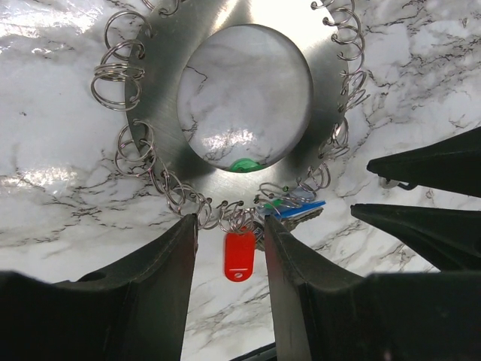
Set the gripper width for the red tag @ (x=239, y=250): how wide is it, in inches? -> 0.9 in
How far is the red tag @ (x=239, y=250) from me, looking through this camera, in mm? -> 220 mm
